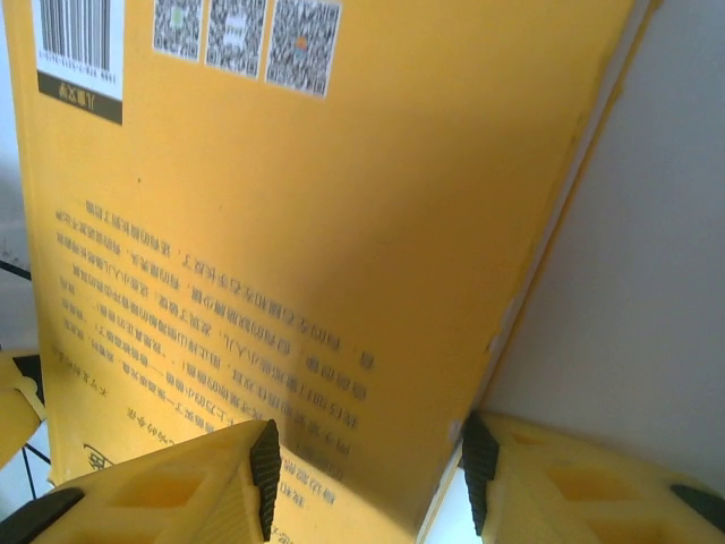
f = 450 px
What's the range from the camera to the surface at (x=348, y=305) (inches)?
approx. 3 inches
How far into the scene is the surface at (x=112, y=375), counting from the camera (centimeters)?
approx. 13 centimeters
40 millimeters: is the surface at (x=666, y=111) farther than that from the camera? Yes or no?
yes
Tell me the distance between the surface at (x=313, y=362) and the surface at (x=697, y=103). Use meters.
approx. 0.08 meters
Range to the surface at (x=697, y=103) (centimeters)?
approx. 6 centimeters
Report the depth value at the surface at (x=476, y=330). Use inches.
approx. 3 inches
